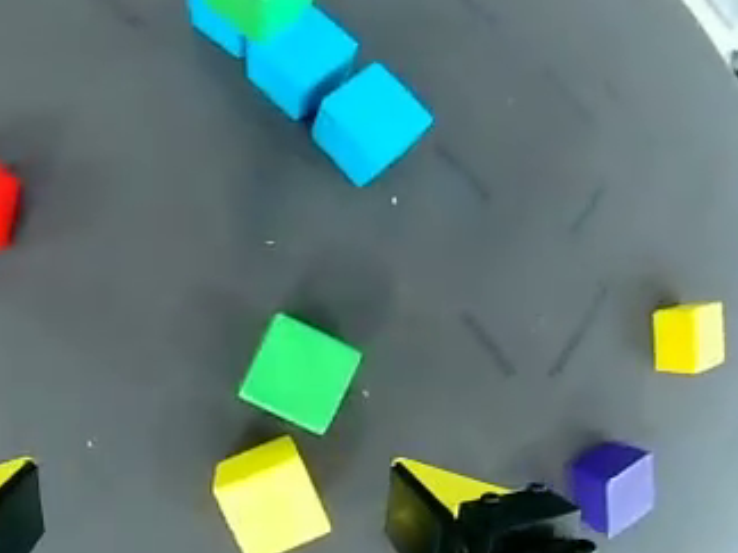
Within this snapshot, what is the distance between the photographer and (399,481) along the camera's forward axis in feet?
0.361

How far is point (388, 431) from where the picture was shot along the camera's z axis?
18.1 cm

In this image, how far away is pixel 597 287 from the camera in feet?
0.701

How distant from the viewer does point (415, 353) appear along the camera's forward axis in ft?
0.612

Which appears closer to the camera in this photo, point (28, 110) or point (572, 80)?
point (28, 110)

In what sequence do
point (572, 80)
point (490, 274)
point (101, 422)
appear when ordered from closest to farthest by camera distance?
point (101, 422) < point (490, 274) < point (572, 80)

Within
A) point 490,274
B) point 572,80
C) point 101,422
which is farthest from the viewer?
point 572,80

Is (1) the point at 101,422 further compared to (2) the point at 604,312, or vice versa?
(2) the point at 604,312

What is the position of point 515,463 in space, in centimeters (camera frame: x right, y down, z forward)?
(6.9, 7.8, 19.4)

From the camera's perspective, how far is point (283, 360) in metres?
0.144

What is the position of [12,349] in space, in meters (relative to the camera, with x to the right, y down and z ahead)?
(-0.135, 0.028, 0.147)

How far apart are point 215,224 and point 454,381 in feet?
0.367

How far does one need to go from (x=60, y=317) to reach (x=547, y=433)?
0.211m

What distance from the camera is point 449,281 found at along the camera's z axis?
0.193 meters

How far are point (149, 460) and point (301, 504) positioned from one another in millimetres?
63

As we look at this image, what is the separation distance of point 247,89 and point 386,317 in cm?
10.6

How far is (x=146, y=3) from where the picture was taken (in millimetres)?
175

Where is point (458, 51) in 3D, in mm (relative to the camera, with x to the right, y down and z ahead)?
(48, -105, 209)

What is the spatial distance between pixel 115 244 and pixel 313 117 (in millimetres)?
93

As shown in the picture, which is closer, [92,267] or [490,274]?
[92,267]

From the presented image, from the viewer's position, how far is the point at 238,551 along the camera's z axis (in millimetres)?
162

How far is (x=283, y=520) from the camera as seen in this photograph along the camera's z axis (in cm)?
13.8

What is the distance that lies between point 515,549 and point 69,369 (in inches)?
6.34
